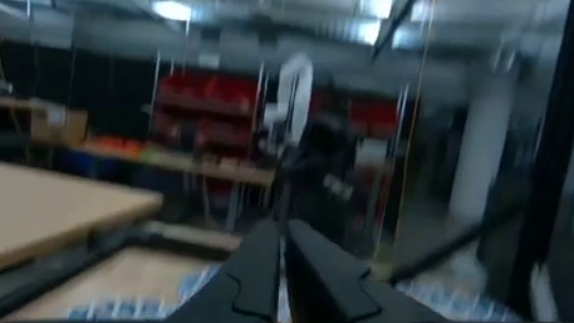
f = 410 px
### The spot at (415, 13) is further than the spot at (54, 131) by how much? (Unit: metres) Round it. Reply in plain English.
The range offset of the spot at (415, 13) beyond the spot at (54, 131) is 1.0 meters.

### Distance from camera to the spot at (75, 99): does it exceed 3 meters?
Yes

### In this picture, how far from the camera is the spot at (172, 111)? (Unit: metres) Round it. Reply in plain English.
The distance from the camera to the spot at (172, 111) comes out to 4.0 meters.

### Of the two, the spot at (487, 141) and the spot at (135, 257), which is closest to the camera? Reply in plain English.
The nearer to the camera, of the spot at (487, 141) and the spot at (135, 257), is the spot at (135, 257).

### How far does the spot at (466, 39) lie from the point of view of this shot? (Unit: metres) Round it. Reply in plain English.
Seen from the camera, the spot at (466, 39) lies at a depth of 3.8 meters.

### What distance is there between the spot at (415, 13) and the spot at (135, 257)? (Unit: metres) Round it. Reply in plain English.
Straight-line distance, the spot at (415, 13) to the spot at (135, 257): 3.8 meters.

